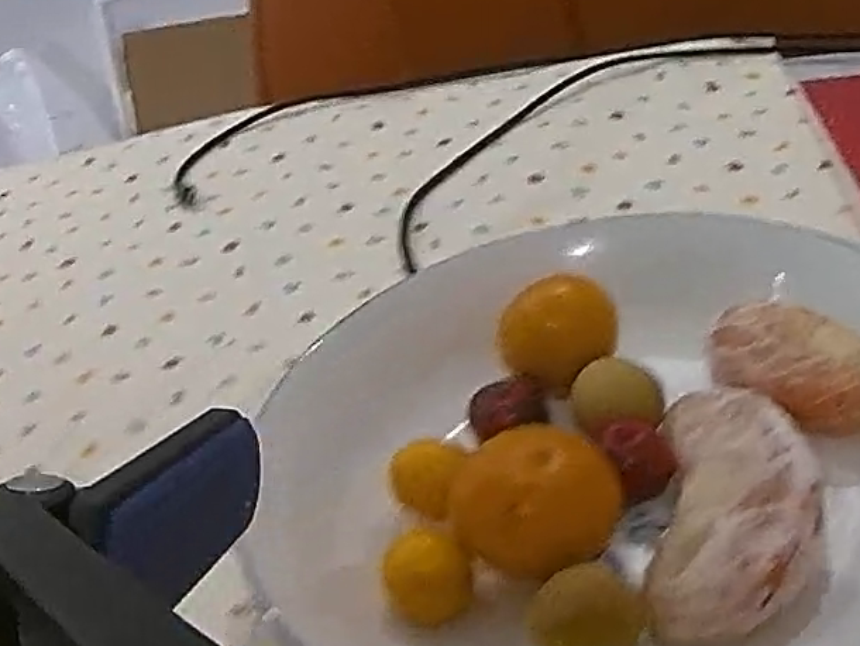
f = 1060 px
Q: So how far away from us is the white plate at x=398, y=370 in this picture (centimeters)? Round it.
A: ~32 centimeters
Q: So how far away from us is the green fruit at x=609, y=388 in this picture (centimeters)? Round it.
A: ~30 centimeters
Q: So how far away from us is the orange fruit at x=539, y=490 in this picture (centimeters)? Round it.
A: ~25 centimeters
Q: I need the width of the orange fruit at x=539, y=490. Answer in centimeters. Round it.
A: ~4 centimeters
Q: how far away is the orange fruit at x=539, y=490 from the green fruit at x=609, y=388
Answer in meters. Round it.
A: ~0.05 meters
